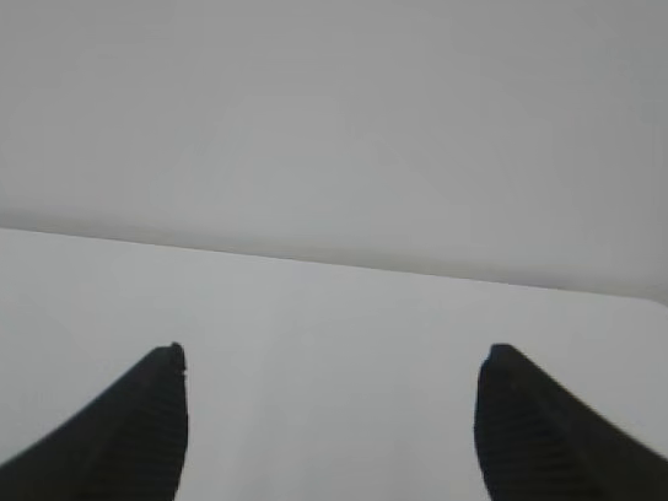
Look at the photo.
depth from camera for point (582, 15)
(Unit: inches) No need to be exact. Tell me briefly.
The z-distance from the camera to point (582, 15) is 12 in.
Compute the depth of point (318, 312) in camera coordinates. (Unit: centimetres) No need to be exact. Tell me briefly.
Point (318, 312) lies at roughly 40 cm from the camera.
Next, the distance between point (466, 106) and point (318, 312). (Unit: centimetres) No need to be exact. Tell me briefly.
The vector from point (466, 106) to point (318, 312) has a length of 16 cm.
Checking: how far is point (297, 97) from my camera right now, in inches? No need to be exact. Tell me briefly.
Point (297, 97) appears at a camera distance of 14 in.
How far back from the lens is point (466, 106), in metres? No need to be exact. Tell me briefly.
The distance from the camera to point (466, 106) is 0.35 m.
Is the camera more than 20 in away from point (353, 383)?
No.
